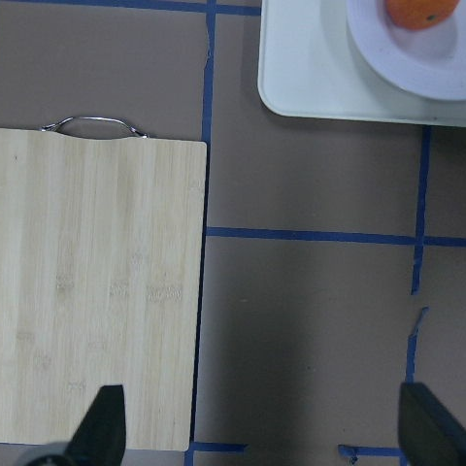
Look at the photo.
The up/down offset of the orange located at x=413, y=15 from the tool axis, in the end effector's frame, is 24 cm up.
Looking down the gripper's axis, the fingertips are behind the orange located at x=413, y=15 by 32 cm.
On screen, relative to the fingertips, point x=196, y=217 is higher.
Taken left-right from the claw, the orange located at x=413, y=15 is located 17 cm right.
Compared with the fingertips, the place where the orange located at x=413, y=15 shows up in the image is higher.
